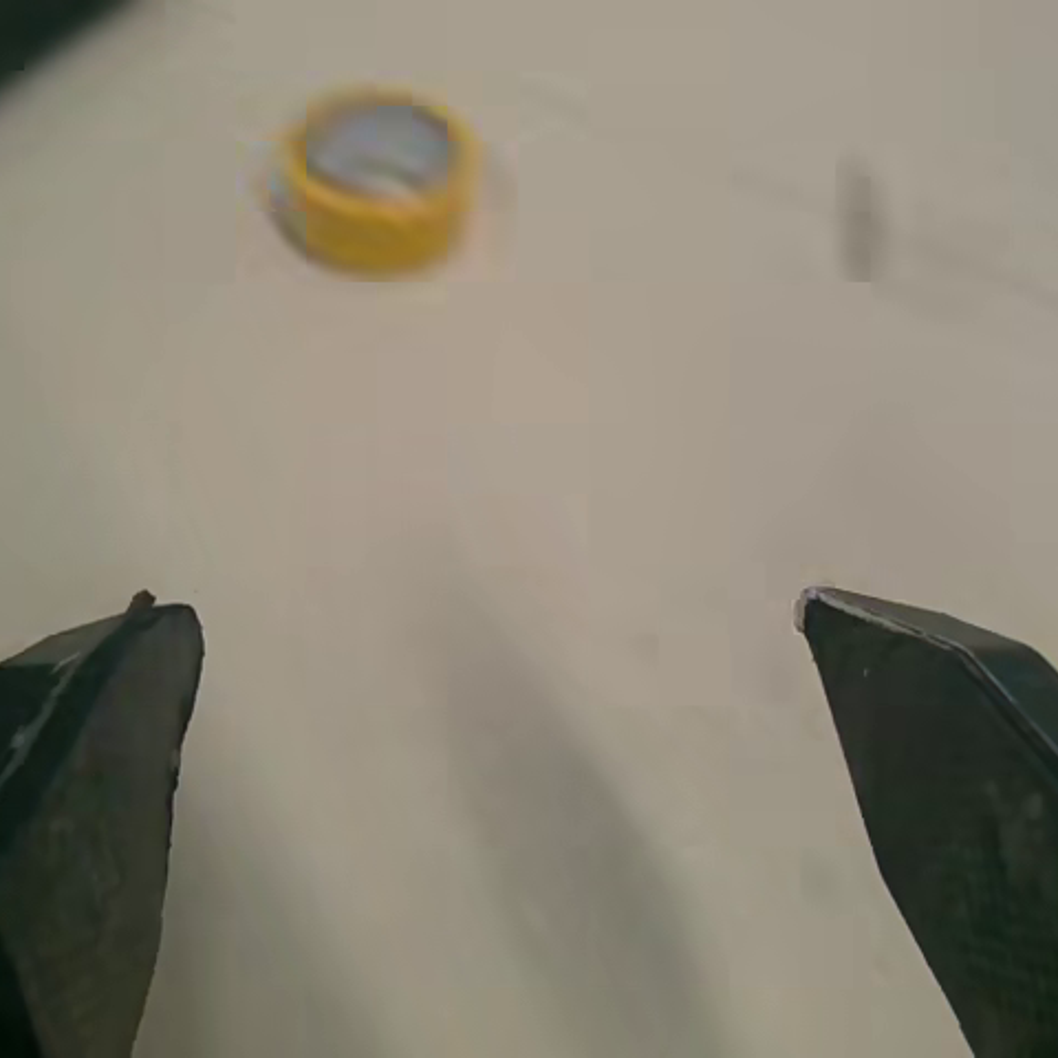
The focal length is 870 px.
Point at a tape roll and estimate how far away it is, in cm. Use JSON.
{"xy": [375, 164], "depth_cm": 20.4}
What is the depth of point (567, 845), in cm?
13.7
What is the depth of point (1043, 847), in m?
0.061
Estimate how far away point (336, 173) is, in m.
0.200
